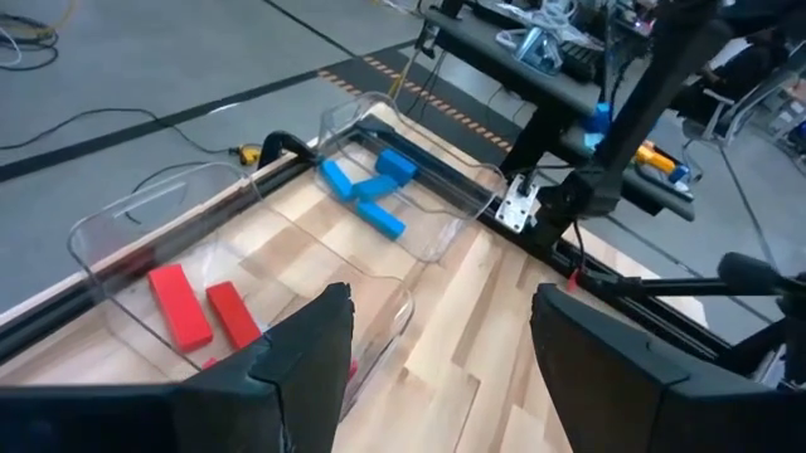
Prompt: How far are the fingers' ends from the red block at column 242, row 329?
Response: Something like 33.9cm.

